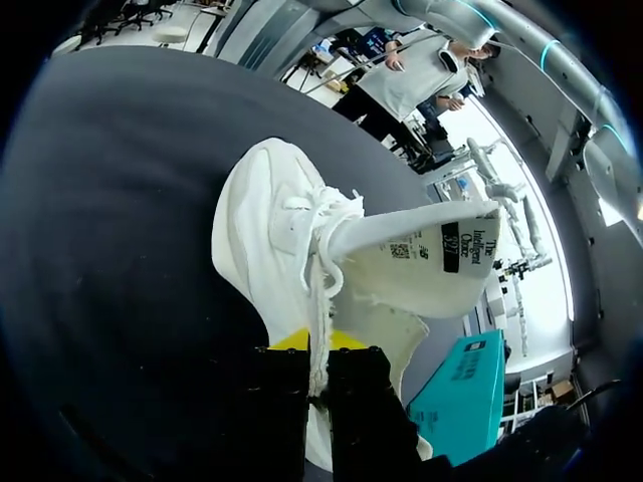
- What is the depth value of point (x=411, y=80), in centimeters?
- 83.3cm
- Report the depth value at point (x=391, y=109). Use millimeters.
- 1007mm
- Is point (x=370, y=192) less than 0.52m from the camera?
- yes
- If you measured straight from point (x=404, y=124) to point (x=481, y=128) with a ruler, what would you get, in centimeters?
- 391.4cm
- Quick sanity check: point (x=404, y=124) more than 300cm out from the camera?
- no
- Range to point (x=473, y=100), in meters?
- 3.261m
